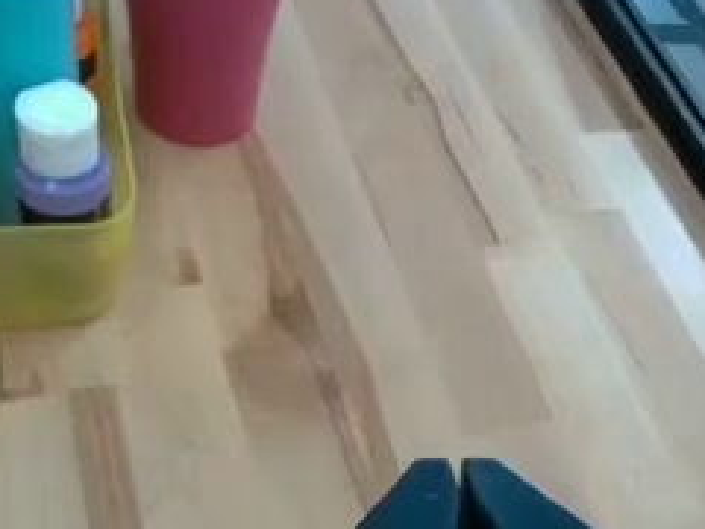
proximity winner point <227, 221> vs point <165, 433> = point <165, 433>
measured depth of point <406, 63> = 53.8 cm
point <400, 101> to point <236, 515> straight line = 25.2 cm
viewer distance to point <603, 389> = 41.7 cm
true distance point <165, 433> to point <603, 389> = 18.9 cm
farther of point <36, 133> and point <400, 101> = point <400, 101>
point <236, 515> observed depth = 35.2 cm
range point <36, 133> to point <406, 63> = 26.3 cm
